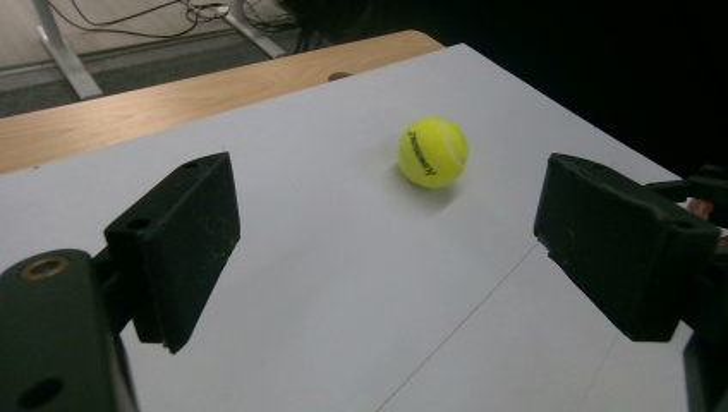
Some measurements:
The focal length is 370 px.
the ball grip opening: 60 mm
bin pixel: Can't see any bin
